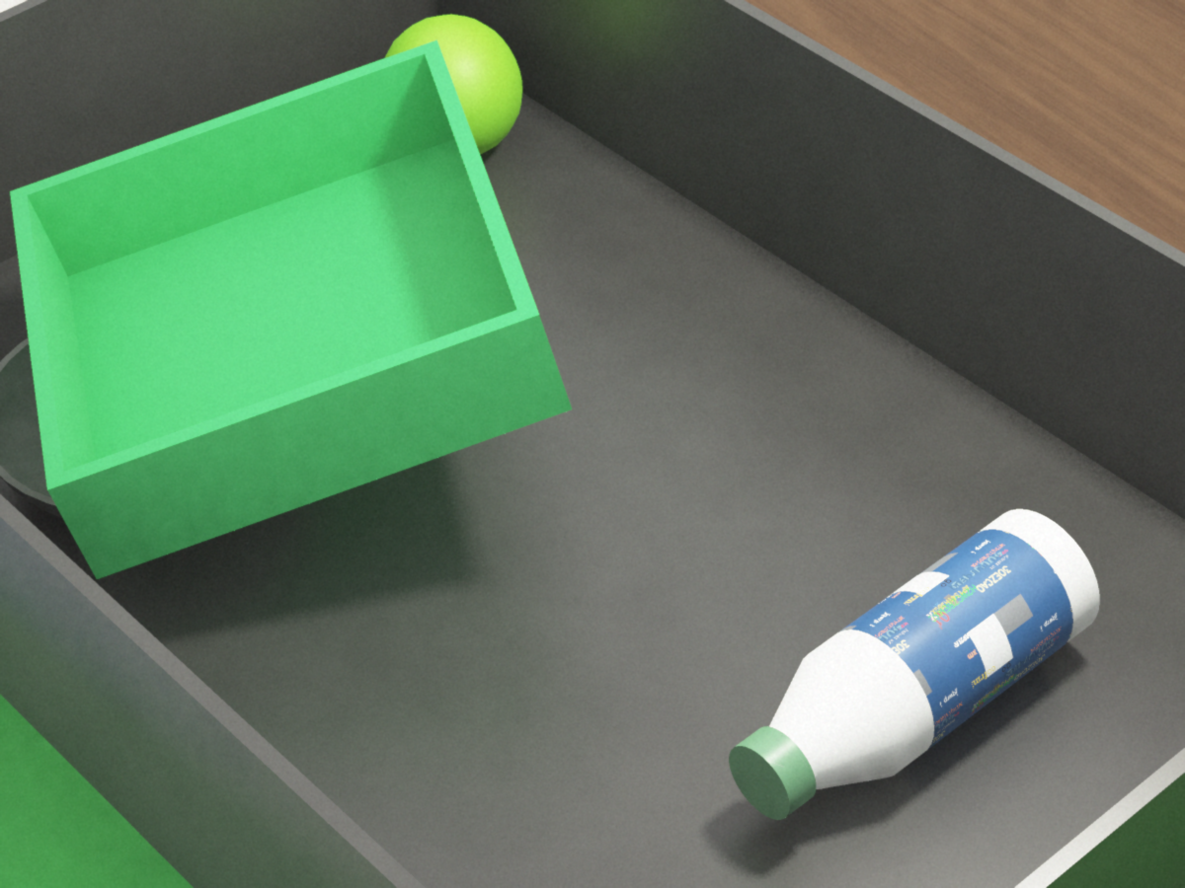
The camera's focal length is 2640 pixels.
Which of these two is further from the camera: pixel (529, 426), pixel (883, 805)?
Pixel (529, 426)
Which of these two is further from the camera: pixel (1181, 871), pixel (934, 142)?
Pixel (934, 142)
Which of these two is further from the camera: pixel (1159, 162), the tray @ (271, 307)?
Pixel (1159, 162)
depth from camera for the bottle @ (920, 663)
Approx. 92.6 centimeters
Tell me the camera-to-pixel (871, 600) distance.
Approx. 101.6 centimeters
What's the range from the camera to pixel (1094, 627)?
Approx. 100.4 centimeters
